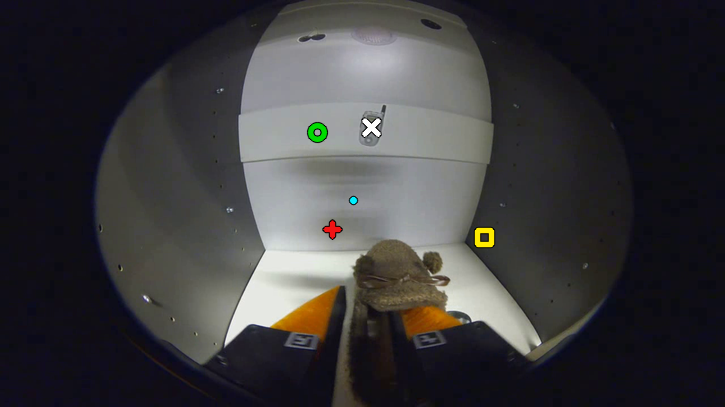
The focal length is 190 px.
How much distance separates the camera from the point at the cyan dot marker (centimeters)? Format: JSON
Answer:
{"answer_cm": 23.4}
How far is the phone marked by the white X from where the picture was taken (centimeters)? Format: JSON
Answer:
{"answer_cm": 19.3}
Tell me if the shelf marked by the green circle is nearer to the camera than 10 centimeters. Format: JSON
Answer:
{"answer": false}
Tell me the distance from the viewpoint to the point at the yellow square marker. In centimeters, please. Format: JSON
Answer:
{"answer_cm": 24.6}
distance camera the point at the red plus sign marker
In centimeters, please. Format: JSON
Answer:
{"answer_cm": 25.2}
